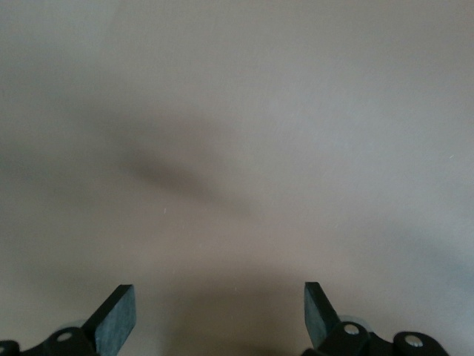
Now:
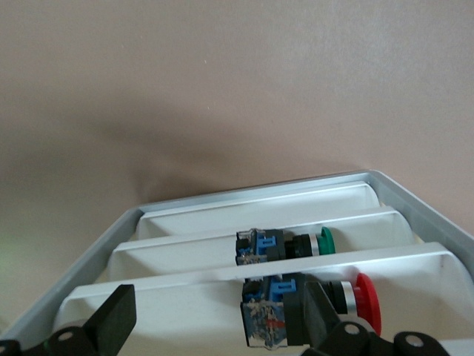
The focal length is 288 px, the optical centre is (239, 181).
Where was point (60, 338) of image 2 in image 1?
on the gripper
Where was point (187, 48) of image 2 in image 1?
[223, 279]
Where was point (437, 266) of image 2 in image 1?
out of view
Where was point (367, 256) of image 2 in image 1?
out of view
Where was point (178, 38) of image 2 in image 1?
[218, 273]
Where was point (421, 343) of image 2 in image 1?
on the gripper
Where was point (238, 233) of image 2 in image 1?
out of view
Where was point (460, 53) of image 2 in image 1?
[404, 304]
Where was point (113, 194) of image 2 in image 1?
out of view
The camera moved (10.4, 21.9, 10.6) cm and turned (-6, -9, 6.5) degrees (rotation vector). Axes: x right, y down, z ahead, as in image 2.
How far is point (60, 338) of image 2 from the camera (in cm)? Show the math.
In image 1: it moves with the camera, so can't triangulate
Depth by eye ≈ 10.1 cm
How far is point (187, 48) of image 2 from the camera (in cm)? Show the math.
In image 1: (223, 279)
Lens distortion: small
With the camera's turn undone = (223, 279) rotated by (6, 9, -6.5) degrees = (277, 246)
Shift in y = 246 − 48 = 198 px
Pixels from centre = 246 − 181 = 65 px
Depth = (focal length × move down − pixels from centre × move ahead) ÷ shift = (288 × 21.9 − 65 × 10.6) ÷ 198 = (6307.2 − 689) ÷ 198 = 5618.2 ÷ 198 = 28.4 cm
